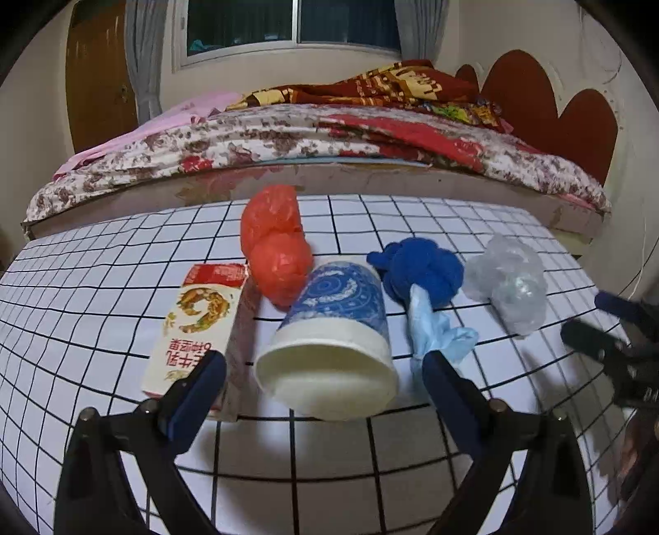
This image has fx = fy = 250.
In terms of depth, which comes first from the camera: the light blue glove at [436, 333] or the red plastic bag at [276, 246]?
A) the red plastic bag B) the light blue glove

B

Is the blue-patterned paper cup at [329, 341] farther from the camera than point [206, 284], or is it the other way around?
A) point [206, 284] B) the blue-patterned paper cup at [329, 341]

A

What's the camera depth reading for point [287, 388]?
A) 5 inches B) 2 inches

A

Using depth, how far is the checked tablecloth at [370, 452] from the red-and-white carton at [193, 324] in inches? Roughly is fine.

5 inches

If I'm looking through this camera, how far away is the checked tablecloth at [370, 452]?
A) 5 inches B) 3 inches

A

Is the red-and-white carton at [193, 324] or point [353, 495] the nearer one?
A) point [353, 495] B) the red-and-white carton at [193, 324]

A

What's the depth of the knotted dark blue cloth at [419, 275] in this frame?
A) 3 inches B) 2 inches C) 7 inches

C

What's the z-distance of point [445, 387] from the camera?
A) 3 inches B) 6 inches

A

